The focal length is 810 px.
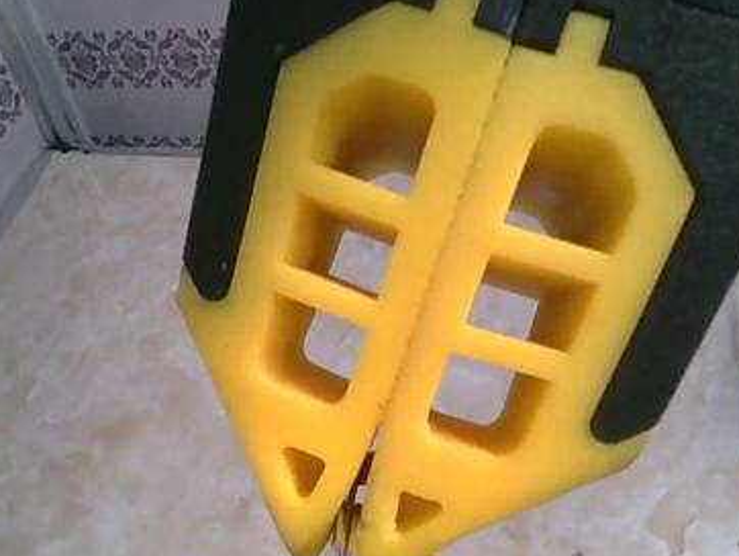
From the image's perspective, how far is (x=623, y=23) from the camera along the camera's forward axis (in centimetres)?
7.1

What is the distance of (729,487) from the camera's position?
0.533 metres

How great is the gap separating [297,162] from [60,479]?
1.924ft

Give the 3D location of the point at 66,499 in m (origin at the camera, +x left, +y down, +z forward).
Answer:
(0.226, 0.165, 0.580)

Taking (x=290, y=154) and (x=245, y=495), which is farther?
(x=245, y=495)

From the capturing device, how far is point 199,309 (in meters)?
0.086

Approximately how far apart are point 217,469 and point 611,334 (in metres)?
0.541

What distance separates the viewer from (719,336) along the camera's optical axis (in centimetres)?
61.7

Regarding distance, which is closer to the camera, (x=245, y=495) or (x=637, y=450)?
(x=637, y=450)

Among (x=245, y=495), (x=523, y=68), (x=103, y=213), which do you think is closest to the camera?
(x=523, y=68)

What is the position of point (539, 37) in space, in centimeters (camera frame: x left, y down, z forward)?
(-1.5, -2.1, 7.2)

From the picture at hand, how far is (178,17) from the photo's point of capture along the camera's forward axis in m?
0.823

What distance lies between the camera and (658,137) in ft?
0.239

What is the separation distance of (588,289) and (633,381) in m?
0.010

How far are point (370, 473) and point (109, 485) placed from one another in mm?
550

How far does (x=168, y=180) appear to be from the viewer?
0.834m

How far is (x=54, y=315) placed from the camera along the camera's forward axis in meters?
0.716
